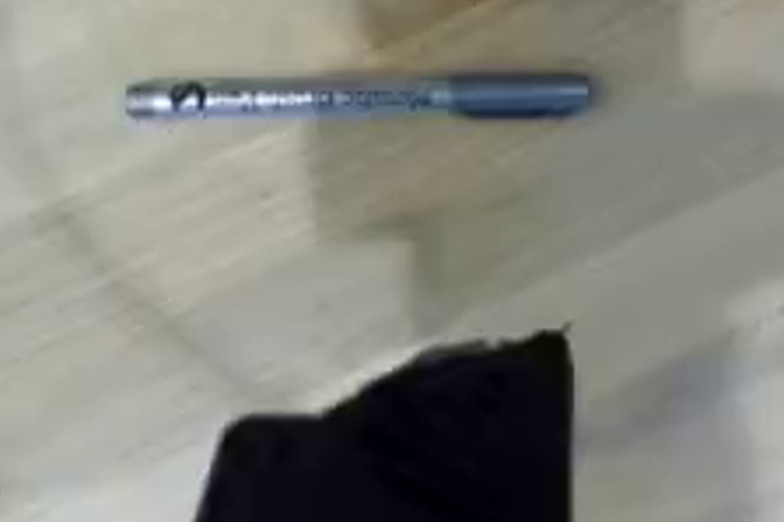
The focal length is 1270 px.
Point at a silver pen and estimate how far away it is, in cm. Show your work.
Position in the image: (358, 99)
Opposite edges: (127, 97), (596, 93)
Span in the image = √((596 - 127)² + (97 - 93)²) = 469 px
Actual span ≈ 14.4 cm
Distance = focal length · actual span / span in the image = 1270 · 14.4 / 469 = 39.0 cm
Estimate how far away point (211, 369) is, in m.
0.419
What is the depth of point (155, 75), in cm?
39.3
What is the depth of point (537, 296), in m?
0.427
